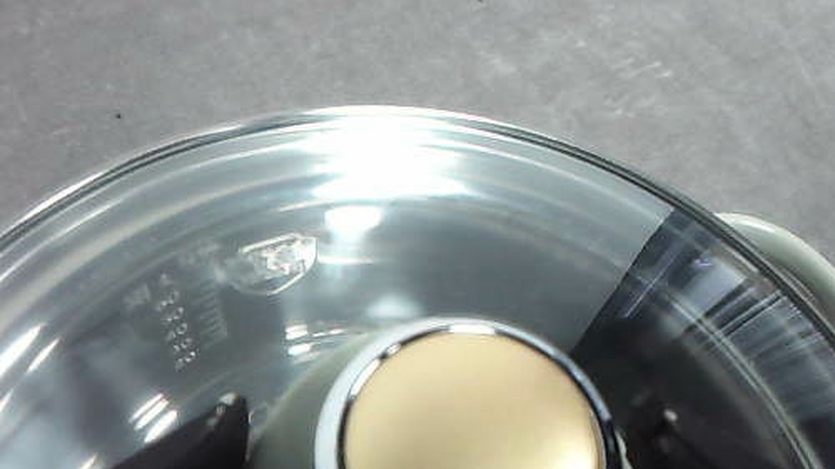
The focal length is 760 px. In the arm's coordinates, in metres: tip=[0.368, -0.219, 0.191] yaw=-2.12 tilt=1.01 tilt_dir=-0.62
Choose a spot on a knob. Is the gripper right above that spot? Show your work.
Knob: pixel (468, 464)
Spot straight below the gripper: (439, 419)
Gap right in the image ≈ 0.001 m
Gap up in the image ≈ -0.017 m
Image right, in the arm's axes = (cos(yaw), sin(yaw)) = (cos(-2.12), sin(-2.12)) = (-0.522, -0.853)
Image up, in the arm's axes = (-sin(yaw), cos(yaw)) = (0.853, -0.522)
Move = gap right × image right + gap up × image up = 0.001 × (-0.522, -0.853) + (-0.017) × (0.853, -0.522) = (-0.015, 0.008) m
Target = tip + move = (0.368, -0.219) + (-0.015, 0.008) = (0.353, -0.211) m
Length of the move = √((-0.015)² + 0.008²) = 0.017 m
Lined up (within 0.02 m)? 0.017 < 0.02, so yes
